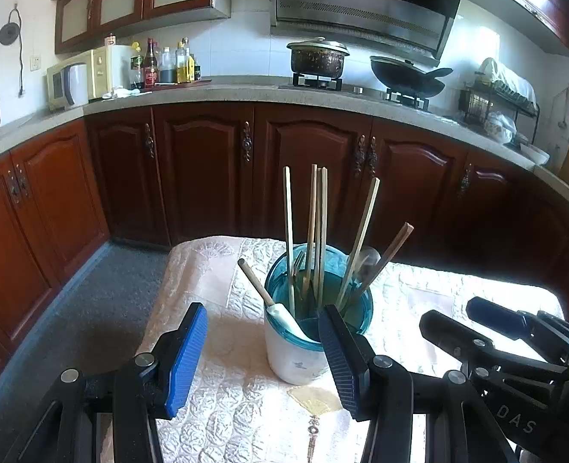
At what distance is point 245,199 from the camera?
40.07 inches

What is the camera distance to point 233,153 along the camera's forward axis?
92.2 centimetres

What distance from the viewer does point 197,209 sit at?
1069 millimetres

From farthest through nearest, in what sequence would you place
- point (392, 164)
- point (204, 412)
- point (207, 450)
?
point (392, 164) > point (204, 412) > point (207, 450)

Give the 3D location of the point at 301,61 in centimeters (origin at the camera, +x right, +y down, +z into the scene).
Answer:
(7.9, -66.7, 88.4)

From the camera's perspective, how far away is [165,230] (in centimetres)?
114.9

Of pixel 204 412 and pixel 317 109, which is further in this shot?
pixel 317 109

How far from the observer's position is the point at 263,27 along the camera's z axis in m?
1.080

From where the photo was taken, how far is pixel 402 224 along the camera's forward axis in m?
0.988

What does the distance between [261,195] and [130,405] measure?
0.969 m

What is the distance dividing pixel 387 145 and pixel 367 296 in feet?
2.363

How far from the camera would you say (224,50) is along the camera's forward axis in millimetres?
1165

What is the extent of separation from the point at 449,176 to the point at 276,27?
1.056 metres

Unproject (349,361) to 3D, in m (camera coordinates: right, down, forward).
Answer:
(0.023, 0.044, 0.082)

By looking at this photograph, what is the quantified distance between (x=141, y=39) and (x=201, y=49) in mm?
427

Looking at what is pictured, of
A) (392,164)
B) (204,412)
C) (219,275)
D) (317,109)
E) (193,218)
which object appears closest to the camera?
(204,412)

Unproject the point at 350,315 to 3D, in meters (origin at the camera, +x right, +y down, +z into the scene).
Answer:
(0.077, 0.093, 0.284)

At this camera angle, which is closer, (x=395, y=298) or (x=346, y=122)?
(x=395, y=298)

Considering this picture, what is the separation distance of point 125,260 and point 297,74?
1.218 meters

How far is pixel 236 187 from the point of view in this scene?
3.264 feet

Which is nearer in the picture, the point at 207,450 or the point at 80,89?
the point at 207,450

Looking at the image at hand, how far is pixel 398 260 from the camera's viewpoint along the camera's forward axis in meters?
1.077

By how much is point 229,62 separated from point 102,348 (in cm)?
149.0
